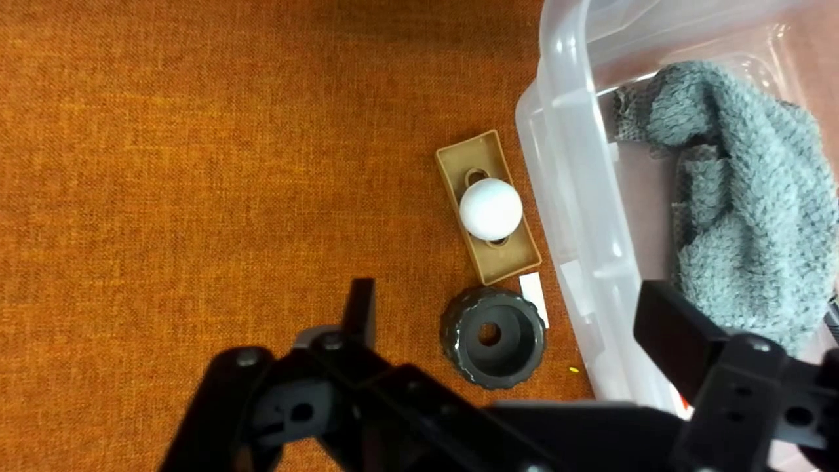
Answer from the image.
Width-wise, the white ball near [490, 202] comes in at 4cm.
